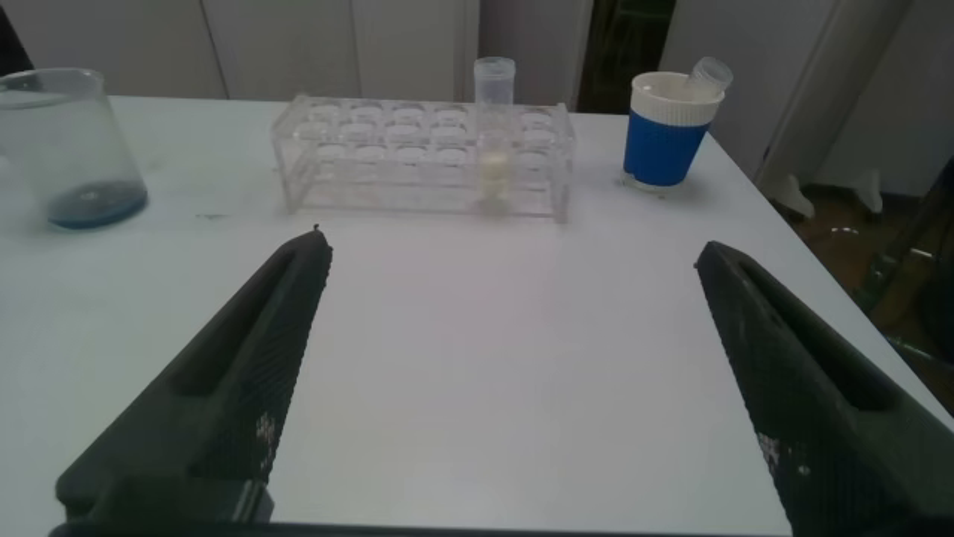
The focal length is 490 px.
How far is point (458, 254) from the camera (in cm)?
37.7
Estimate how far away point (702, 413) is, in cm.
27.2
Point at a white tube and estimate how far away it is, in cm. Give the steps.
Pixel: (494, 140)
Edge pixels: (494, 57), (498, 213)
Size in pixels = √((498 - 494)² + (213 - 57)²) = 156 px
Physical size ≈ 12.4 cm
Depth = focal length × physical size / size in pixels = 490 × 12.4 / 156 = 38.9 cm
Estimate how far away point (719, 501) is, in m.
0.234
